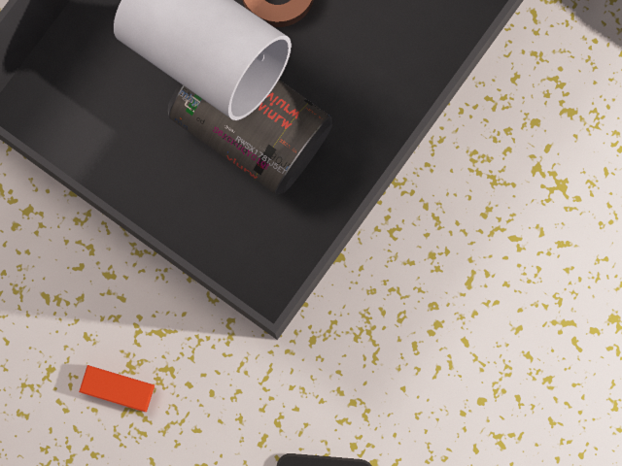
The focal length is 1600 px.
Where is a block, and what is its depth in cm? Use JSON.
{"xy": [117, 388], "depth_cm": 124.5}
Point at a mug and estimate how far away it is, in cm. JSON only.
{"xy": [207, 49], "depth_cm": 113.4}
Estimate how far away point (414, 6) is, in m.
1.288
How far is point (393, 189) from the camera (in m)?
1.276
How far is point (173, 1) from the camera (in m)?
1.146
